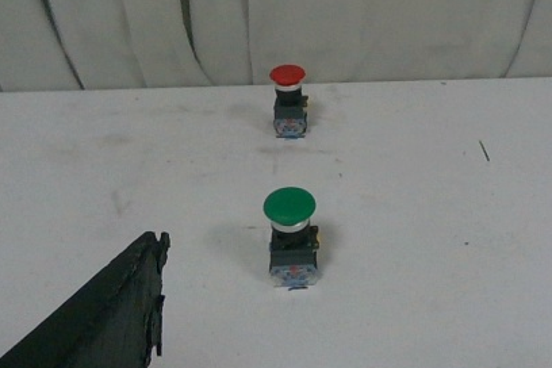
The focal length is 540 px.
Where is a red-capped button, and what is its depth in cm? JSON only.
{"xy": [287, 73], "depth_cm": 57.4}
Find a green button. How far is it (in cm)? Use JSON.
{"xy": [287, 207], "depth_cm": 38.7}
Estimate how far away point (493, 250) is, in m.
0.448
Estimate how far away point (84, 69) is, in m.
0.689
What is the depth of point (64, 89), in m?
0.711
